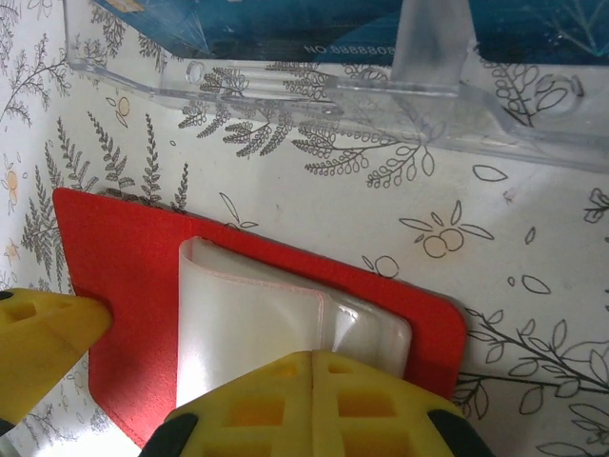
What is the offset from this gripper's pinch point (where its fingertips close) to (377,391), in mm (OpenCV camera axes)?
(12, -4, -22)

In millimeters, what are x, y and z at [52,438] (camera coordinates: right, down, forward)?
(-154, 127, 222)

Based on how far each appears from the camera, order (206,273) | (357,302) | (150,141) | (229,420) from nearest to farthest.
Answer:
(229,420) → (357,302) → (206,273) → (150,141)

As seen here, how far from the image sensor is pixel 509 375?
7.6cm

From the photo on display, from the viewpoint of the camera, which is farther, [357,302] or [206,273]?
[206,273]

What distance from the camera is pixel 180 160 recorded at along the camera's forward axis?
0.128 meters

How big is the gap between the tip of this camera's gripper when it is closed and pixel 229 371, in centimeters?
3.2

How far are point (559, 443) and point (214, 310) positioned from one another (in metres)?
0.089

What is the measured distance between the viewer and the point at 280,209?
10.6 centimetres

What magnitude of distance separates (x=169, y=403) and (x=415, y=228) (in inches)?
4.75

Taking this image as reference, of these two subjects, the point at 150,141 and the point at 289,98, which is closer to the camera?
the point at 289,98

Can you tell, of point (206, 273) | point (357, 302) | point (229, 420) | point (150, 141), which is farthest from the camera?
point (150, 141)

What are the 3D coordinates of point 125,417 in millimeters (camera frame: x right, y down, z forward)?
(-83, 86, 168)

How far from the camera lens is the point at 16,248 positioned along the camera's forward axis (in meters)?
0.224

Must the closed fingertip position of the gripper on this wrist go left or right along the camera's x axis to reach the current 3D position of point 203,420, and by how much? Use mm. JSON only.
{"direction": "left", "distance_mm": 18}

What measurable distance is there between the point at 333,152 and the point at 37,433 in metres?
0.274

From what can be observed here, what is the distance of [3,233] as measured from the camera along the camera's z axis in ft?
0.768

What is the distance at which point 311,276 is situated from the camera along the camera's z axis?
99 mm

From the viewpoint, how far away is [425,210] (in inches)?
3.25

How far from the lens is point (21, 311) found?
0.149 m

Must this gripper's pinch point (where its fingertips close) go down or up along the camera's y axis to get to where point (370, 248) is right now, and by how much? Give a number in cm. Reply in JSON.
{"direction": "up", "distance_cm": 3.1}

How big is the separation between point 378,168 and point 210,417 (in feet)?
0.204

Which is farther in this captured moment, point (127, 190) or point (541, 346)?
point (127, 190)

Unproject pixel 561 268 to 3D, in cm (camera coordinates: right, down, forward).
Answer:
(4.8, 0.8, 6.9)

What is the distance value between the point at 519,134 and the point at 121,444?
20.5cm

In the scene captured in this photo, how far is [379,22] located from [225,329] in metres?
0.089

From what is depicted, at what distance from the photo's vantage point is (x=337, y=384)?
73mm
